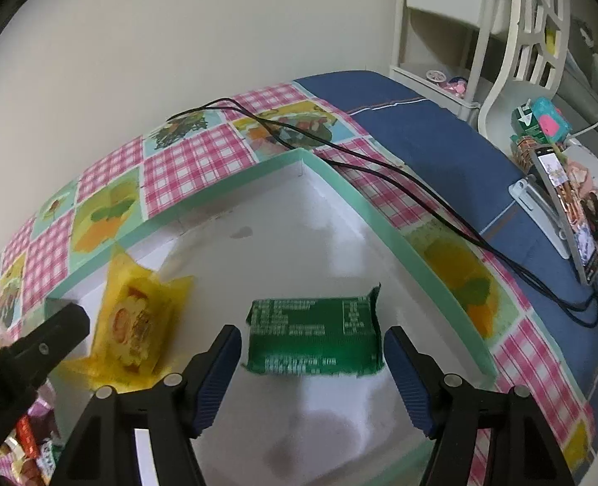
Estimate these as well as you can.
can see the yellow snack packet: True
measured depth of the point at (273, 193): 0.224 metres
camera-to-green snack packet at (314, 335) distance: 0.128 metres
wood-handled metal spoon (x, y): Not in frame
depth order the point at (414, 117) vs the point at (409, 211) - farther: The point at (414, 117)
